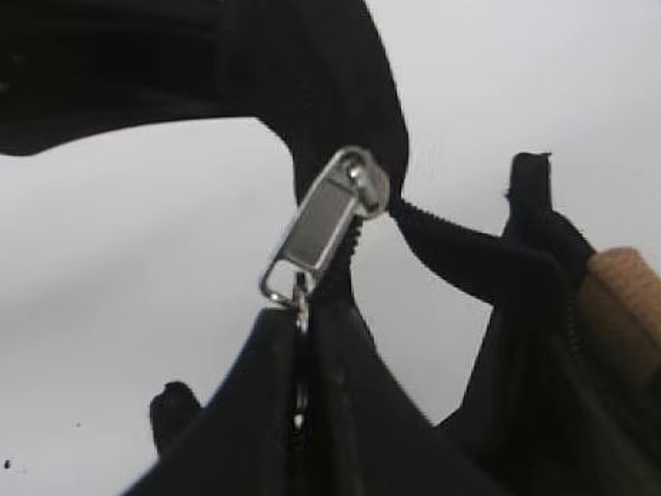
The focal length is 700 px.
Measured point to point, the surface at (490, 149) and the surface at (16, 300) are 0.316 m apart.
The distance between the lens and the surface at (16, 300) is 0.453 m.
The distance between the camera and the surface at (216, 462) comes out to 0.075 m.
